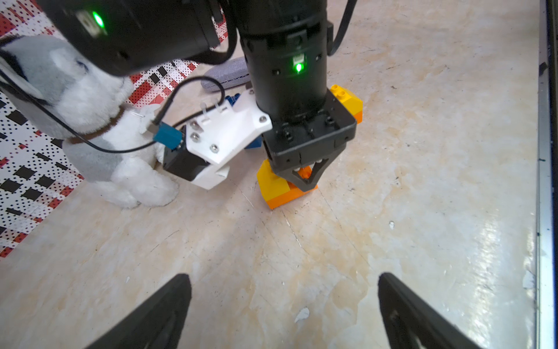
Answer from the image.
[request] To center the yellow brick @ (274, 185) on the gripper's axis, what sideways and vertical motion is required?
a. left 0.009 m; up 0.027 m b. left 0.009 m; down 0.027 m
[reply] b
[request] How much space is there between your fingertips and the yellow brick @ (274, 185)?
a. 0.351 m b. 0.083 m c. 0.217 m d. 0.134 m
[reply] d
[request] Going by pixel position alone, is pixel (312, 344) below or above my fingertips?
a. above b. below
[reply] b
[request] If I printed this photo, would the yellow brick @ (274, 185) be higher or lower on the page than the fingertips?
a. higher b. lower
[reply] a
